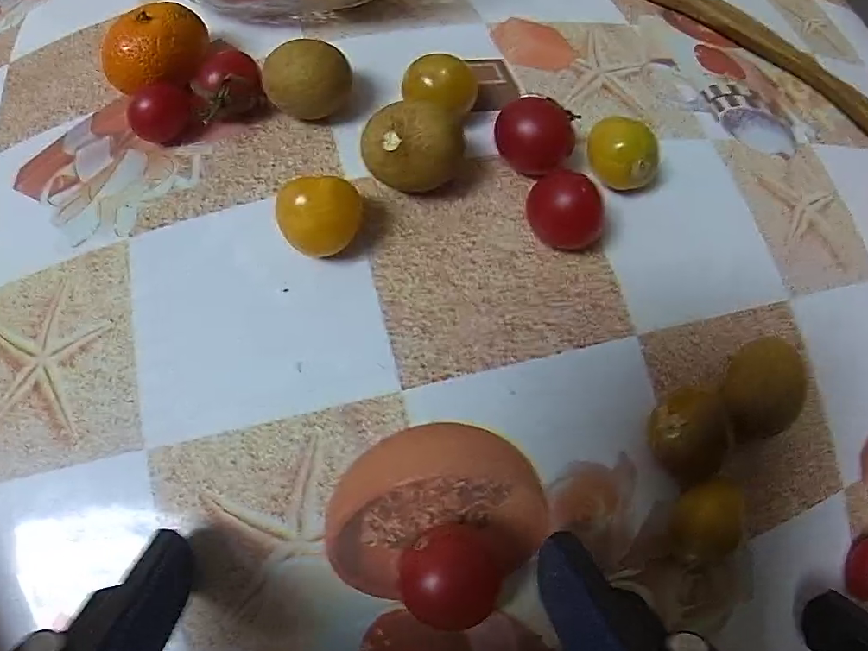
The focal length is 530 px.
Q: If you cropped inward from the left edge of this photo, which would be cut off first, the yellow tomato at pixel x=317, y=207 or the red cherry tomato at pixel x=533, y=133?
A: The yellow tomato
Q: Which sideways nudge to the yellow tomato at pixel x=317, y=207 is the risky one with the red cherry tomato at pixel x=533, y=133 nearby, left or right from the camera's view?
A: Right
